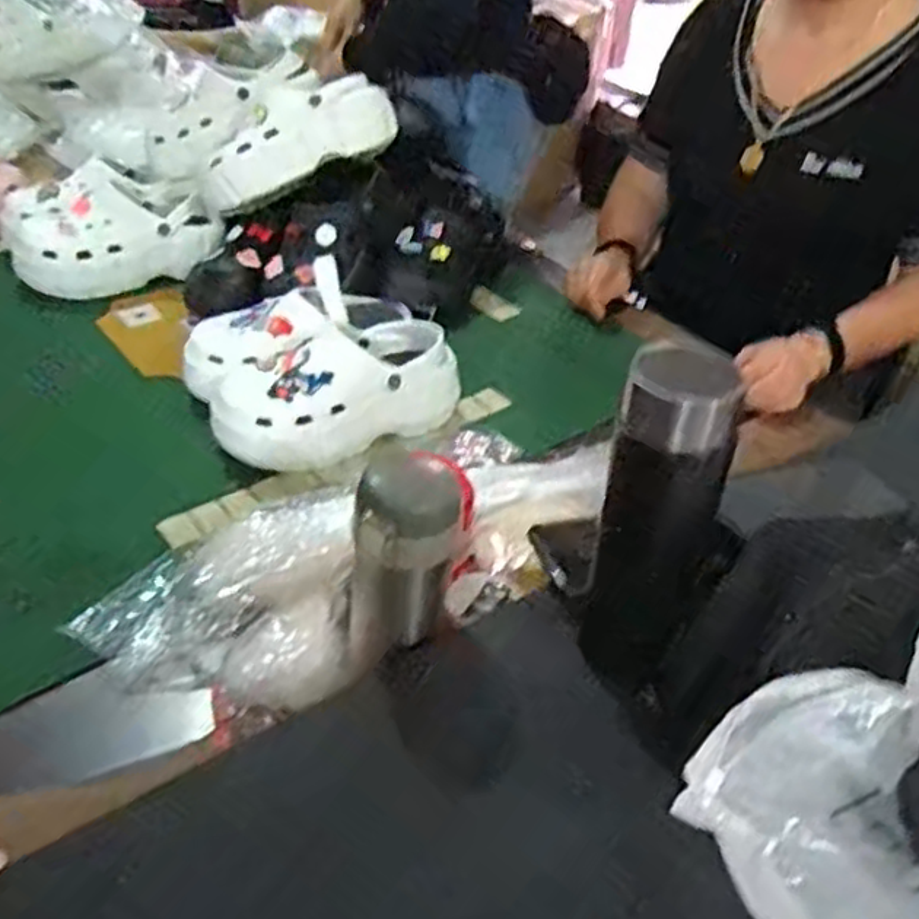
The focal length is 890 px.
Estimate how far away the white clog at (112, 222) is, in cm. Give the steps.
Opposite edges: (13, 271), (219, 220)
True size: about 27.6 cm
Size in the image = sqrt((219 - 13)^2 + (271 - 220)^2) = 212 px
Depth = focal length * true size / size in the image = 890 * 27.6 / 212 = 115.9 cm
